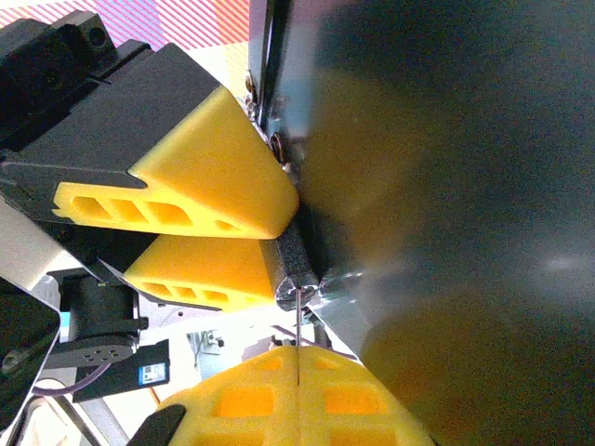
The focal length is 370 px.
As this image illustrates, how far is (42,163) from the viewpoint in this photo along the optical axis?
3.42 inches

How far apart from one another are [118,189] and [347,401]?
0.07m

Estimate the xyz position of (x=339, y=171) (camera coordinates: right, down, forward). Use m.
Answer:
(0.009, -0.010, 0.070)

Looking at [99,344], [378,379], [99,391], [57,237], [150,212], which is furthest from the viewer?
[99,391]

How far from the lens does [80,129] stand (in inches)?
3.63

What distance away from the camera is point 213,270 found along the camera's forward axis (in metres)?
0.13

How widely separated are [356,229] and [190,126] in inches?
1.94

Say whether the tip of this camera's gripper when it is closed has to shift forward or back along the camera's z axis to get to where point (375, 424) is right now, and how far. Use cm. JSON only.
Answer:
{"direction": "back", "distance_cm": 3.4}

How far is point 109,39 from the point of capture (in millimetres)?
126

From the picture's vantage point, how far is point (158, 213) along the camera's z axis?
9.5 cm

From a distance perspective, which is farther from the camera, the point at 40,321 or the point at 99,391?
the point at 99,391

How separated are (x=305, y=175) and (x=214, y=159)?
2.3cm

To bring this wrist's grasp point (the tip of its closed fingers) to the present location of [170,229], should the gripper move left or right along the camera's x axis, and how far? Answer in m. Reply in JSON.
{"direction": "left", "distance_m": 0.035}

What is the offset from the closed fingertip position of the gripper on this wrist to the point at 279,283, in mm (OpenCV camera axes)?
(-5, -19, 9)

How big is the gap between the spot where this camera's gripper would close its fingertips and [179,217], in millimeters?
49

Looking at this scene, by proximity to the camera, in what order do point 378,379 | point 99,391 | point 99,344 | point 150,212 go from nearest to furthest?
point 378,379 < point 150,212 < point 99,344 < point 99,391

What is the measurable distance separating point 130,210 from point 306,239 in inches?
1.92

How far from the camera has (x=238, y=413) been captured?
7.2cm

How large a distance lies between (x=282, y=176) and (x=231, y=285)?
0.04m

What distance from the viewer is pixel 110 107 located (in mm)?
96

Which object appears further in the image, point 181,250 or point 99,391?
point 99,391

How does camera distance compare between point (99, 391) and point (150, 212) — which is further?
point (99, 391)

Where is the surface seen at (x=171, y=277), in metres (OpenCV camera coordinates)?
(-0.043, 0.019, 0.128)

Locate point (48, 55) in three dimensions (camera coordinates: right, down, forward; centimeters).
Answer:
(-7.1, -4.9, 10.6)

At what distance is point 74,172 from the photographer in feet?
0.28

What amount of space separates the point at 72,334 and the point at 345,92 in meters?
0.40

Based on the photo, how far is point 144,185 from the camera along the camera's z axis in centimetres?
8.5
